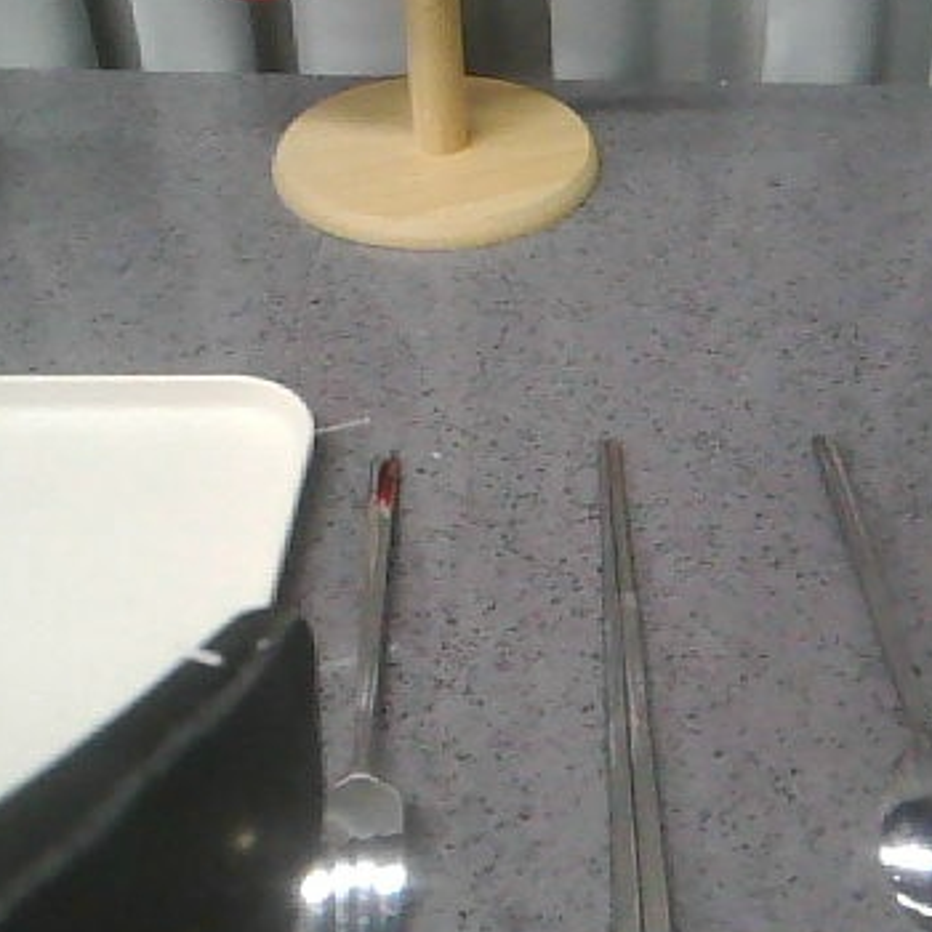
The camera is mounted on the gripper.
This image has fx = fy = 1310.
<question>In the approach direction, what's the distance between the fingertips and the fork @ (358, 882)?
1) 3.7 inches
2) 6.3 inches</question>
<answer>2)</answer>
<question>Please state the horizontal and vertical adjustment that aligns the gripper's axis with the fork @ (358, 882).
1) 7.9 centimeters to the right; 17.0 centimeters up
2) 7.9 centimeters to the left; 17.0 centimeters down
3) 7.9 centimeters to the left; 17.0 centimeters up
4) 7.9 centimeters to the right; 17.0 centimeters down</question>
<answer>2)</answer>
